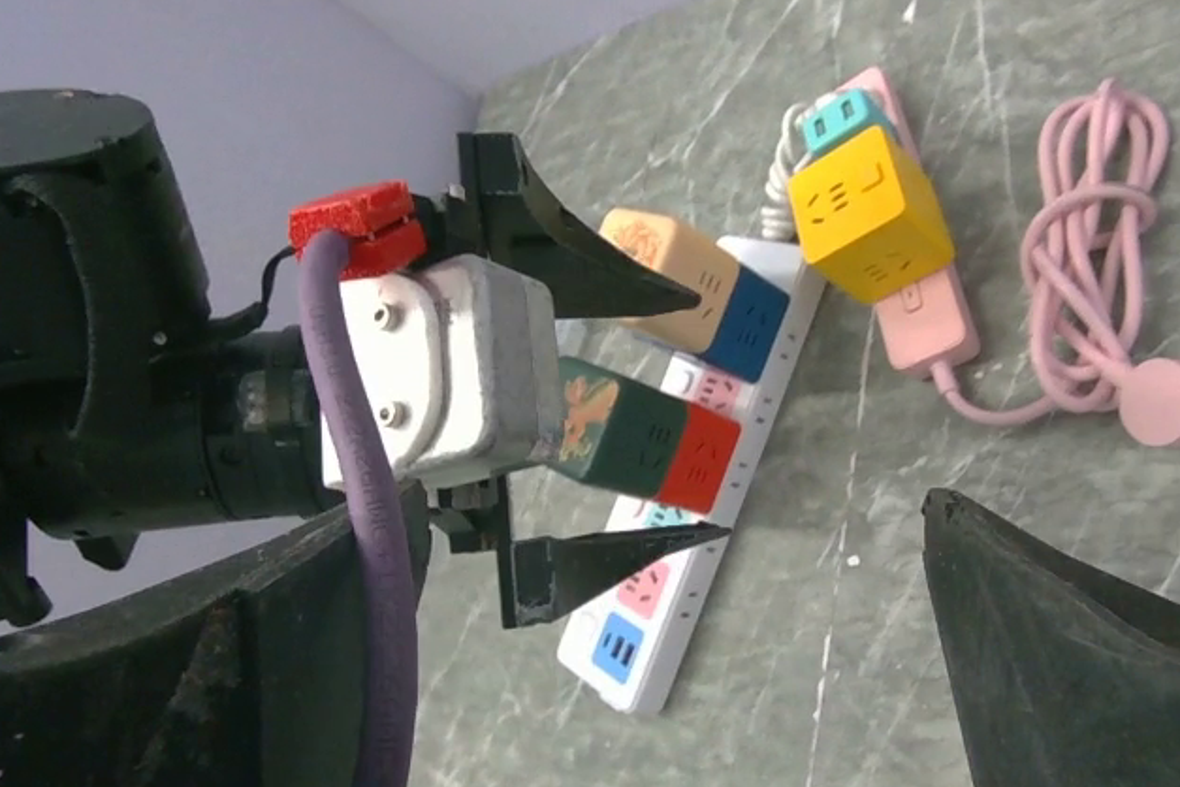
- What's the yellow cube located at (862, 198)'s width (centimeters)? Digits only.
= 7.5
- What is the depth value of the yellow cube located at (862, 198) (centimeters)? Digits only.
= 40.8
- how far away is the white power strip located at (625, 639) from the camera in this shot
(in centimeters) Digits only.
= 49.9
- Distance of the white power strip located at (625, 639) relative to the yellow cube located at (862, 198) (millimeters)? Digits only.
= 292
